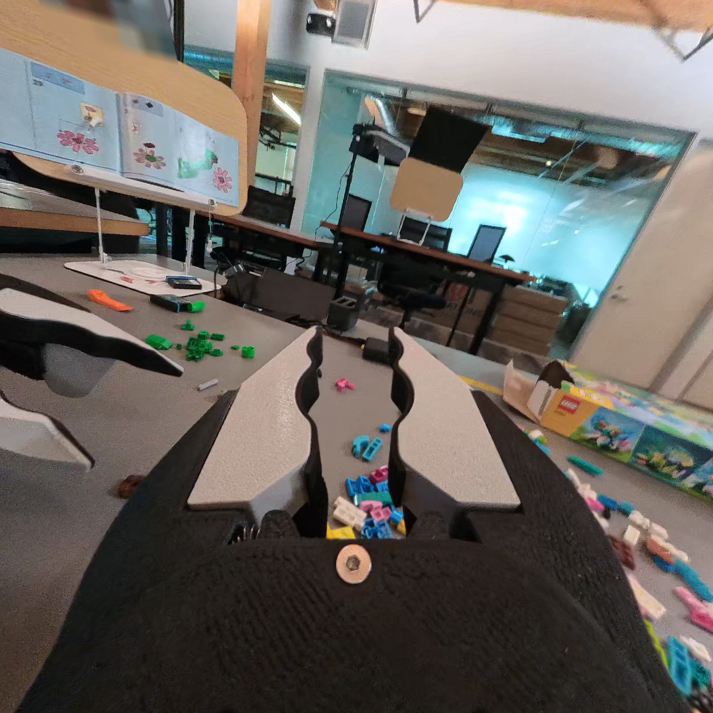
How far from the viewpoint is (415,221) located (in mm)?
2546

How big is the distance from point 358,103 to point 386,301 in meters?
2.938

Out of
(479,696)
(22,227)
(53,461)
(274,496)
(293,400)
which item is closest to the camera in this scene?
(479,696)

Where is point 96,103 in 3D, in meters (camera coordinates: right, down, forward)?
(-0.406, -0.394, 0.466)

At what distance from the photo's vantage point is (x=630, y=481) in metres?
0.345

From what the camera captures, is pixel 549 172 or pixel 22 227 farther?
pixel 549 172

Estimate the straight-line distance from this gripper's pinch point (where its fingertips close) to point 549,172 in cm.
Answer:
417.2

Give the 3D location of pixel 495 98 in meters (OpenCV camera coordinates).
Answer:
(1.419, -2.620, 3.043)

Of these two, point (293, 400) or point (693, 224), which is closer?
point (293, 400)

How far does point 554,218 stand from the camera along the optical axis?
3272 mm

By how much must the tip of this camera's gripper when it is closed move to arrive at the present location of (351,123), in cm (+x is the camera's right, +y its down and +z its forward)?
(-6.6, -287.2, 355.6)

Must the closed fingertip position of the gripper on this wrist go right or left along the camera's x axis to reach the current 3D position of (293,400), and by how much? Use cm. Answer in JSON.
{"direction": "left", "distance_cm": 1.9}

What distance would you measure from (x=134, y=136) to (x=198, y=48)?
15.992 ft

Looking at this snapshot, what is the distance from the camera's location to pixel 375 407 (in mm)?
359

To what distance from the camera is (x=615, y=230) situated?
320.3 centimetres

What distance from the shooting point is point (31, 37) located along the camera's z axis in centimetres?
41.9

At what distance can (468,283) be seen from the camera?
165.3 cm

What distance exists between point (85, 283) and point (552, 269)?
4.125m

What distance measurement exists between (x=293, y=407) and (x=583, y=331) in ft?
14.142

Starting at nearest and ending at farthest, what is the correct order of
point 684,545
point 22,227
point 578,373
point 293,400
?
point 293,400 → point 684,545 → point 578,373 → point 22,227

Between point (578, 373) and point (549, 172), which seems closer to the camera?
point (578, 373)

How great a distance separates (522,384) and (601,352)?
4007 millimetres

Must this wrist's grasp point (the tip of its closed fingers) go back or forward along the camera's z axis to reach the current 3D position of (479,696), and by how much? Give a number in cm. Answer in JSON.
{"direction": "back", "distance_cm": 11.6}

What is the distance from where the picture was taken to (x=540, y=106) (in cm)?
297.2

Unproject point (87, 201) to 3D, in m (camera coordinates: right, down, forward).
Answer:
(-0.917, -0.527, 1.020)

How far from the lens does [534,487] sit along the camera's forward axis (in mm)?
66

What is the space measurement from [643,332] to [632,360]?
0.332 meters
